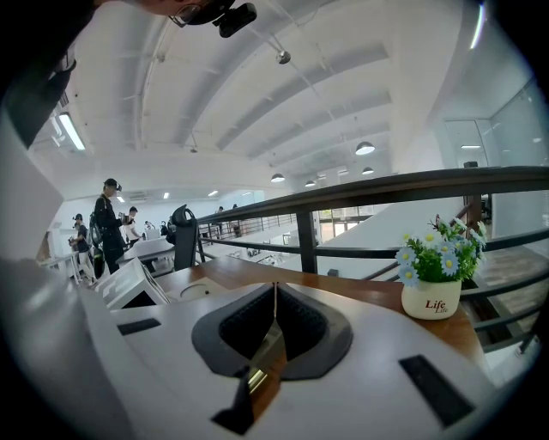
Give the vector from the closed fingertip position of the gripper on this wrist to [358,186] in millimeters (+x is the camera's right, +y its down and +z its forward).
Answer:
(269, -154, 251)

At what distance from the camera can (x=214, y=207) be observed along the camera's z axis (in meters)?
5.880

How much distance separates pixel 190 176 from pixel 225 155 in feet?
5.210

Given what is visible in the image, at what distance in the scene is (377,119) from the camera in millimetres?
3066

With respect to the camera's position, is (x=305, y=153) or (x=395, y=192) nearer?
(x=395, y=192)

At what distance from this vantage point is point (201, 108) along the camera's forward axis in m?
2.259

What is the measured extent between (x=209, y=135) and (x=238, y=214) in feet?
14.343

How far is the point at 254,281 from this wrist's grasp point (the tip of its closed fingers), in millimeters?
385

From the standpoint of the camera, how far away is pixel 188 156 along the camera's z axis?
3787 mm

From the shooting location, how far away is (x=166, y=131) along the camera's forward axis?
258.6 cm

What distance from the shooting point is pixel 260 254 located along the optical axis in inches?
249.20

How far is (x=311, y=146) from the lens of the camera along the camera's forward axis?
5.079 metres

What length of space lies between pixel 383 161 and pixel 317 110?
421.4 cm

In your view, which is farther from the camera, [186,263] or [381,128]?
[381,128]

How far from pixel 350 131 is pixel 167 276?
612.2 cm

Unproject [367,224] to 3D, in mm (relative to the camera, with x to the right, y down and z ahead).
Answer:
(1297, 87, 1595)

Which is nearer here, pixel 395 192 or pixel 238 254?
pixel 395 192

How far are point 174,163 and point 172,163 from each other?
0.193 feet

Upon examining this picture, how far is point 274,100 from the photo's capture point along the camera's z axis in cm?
266.0

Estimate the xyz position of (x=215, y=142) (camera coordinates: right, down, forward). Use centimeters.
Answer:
(-216.0, -277.6, 408.7)

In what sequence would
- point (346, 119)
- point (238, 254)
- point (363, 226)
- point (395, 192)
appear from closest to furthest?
point (395, 192) < point (363, 226) < point (346, 119) < point (238, 254)

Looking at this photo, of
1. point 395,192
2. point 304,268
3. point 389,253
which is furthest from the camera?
point 304,268

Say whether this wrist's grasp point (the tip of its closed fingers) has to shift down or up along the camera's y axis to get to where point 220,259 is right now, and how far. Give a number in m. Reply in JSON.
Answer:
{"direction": "down", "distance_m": 0.196}

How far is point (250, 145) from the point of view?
4767 mm

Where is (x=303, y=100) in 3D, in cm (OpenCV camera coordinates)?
(74.8, -314.8, 270.0)

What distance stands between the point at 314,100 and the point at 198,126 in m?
3.354

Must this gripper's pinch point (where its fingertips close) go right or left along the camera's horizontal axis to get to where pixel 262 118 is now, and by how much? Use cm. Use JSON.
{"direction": "left", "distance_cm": 36.0}
